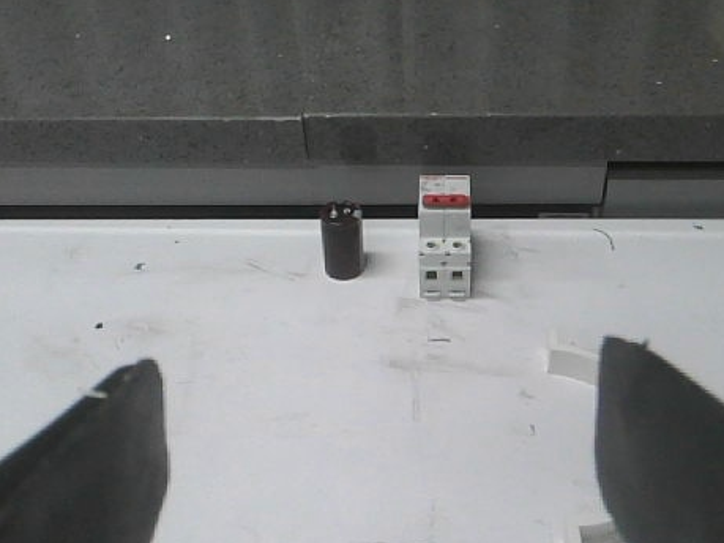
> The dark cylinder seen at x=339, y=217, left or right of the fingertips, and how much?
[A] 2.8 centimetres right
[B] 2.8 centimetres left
B
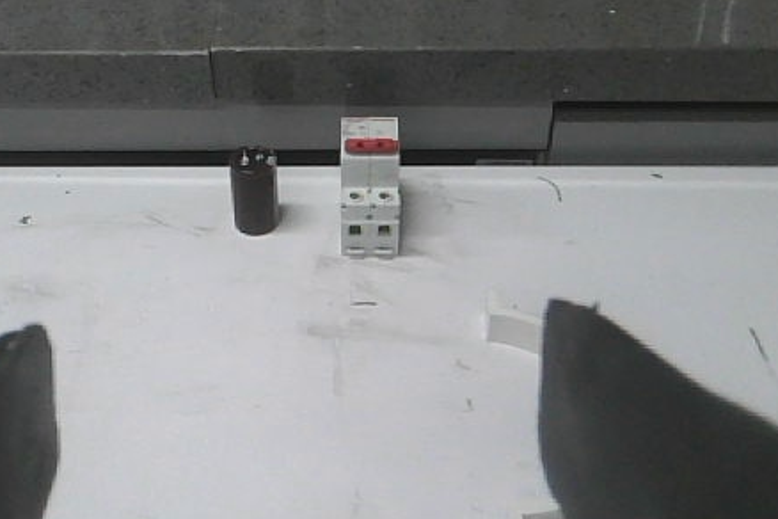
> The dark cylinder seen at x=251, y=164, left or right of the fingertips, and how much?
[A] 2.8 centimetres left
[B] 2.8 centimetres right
A
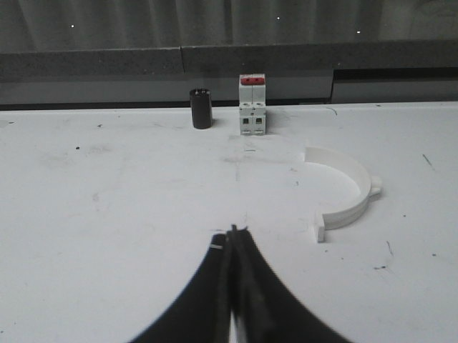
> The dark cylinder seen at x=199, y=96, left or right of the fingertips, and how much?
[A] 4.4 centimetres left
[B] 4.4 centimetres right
A
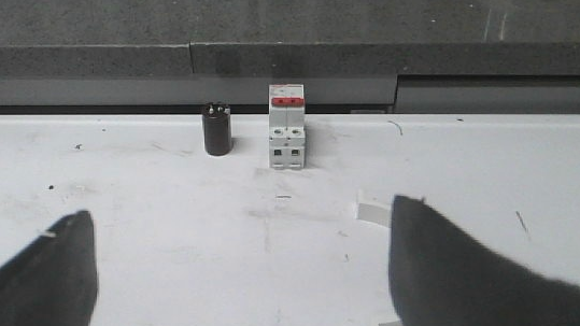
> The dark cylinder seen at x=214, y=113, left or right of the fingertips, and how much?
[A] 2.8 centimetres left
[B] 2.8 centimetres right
A
